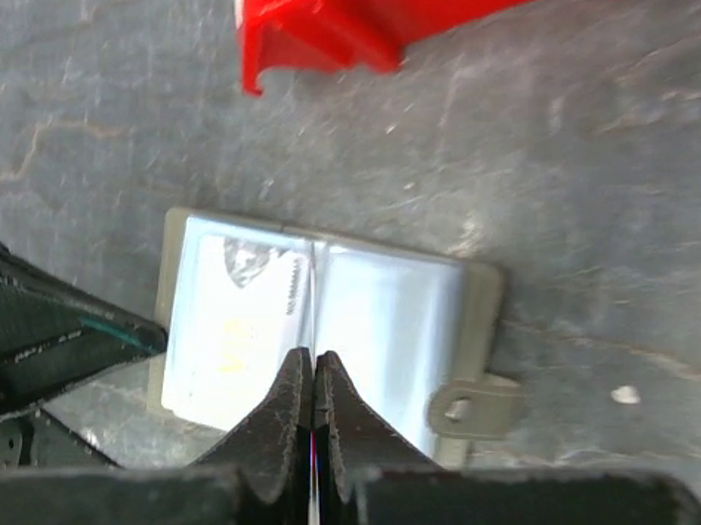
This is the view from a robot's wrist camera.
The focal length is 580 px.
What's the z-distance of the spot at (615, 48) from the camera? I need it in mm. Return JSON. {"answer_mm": 208}
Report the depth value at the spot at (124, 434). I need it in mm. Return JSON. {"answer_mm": 323}
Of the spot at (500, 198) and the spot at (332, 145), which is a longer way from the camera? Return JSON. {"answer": "spot at (332, 145)"}
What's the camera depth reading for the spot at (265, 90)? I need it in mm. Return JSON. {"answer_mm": 279}
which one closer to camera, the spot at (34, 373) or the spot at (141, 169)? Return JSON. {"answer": "spot at (34, 373)"}
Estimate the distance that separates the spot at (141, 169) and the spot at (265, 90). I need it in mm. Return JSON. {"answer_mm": 90}
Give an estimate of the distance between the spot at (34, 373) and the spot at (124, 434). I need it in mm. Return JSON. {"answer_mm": 92}
